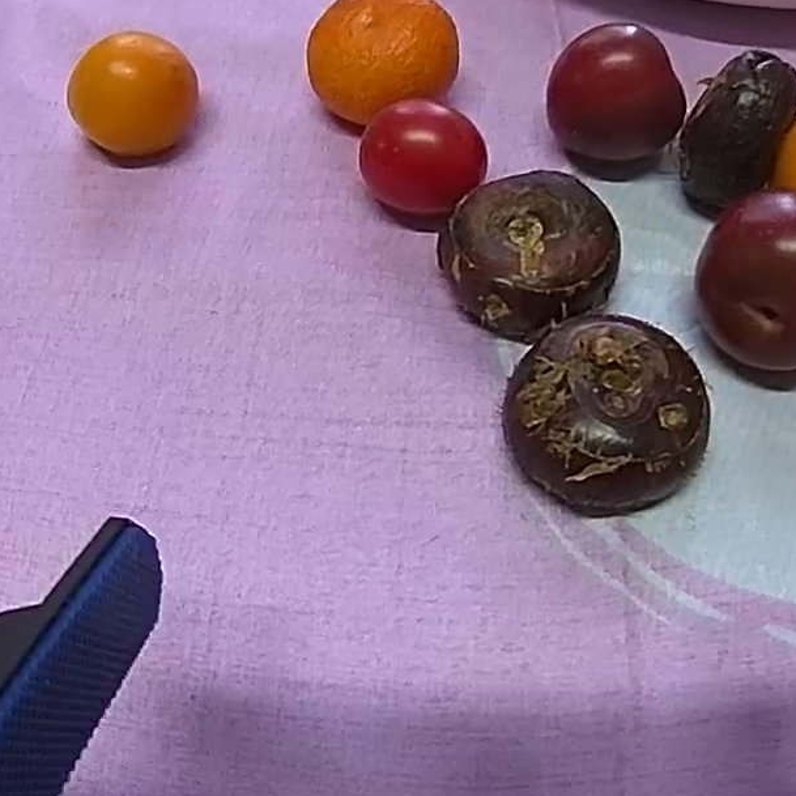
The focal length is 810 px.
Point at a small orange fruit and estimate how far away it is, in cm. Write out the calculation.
Position in the image: (384, 47)
Edge pixels: (309, 75), (454, 23)
Size in the image = √((454 − 309)² + (75 − 23)²) = 154 px
True size ≈ 4.4 cm
Depth = focal length × true size / size in the image = 810 × 4.4 / 154 = 23.1 cm
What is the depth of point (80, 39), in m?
0.25
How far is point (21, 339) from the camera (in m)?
0.17
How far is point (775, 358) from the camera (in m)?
0.17
